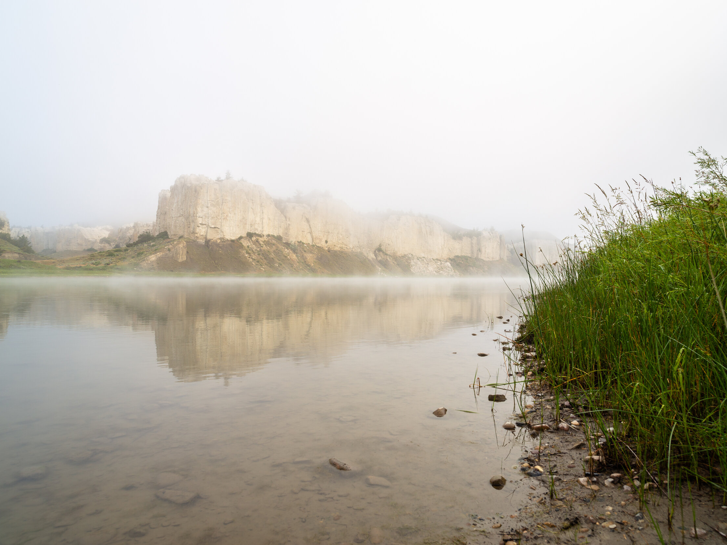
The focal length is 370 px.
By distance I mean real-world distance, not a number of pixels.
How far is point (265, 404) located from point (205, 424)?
858mm

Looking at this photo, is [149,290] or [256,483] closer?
[256,483]

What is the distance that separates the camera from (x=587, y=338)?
4731 millimetres

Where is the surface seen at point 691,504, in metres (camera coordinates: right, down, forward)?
(1.93, 1.37, 2.13)

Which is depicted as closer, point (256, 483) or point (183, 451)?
point (256, 483)

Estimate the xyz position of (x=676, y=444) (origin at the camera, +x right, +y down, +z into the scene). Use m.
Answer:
(2.30, 1.27, 2.66)

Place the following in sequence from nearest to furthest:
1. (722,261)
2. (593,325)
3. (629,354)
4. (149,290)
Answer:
1. (722,261)
2. (629,354)
3. (593,325)
4. (149,290)

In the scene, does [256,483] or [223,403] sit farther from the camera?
[223,403]

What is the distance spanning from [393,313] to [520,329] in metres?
6.96

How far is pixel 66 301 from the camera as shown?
2027cm

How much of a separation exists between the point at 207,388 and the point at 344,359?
286cm

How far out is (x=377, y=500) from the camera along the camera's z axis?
2.90 meters

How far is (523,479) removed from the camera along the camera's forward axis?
3.06 m

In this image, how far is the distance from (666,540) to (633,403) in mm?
1341

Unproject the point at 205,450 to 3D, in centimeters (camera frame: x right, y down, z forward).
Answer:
(-160, 182, 375)

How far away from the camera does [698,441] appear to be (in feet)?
8.51

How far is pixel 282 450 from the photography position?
3736 mm

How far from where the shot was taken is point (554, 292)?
6.99 meters

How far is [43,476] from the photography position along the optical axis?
3.30 metres

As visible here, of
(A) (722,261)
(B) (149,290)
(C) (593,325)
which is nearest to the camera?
(A) (722,261)

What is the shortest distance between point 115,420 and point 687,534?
5542mm

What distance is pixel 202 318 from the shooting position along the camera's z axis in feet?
45.2

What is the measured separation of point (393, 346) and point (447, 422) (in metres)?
4.80
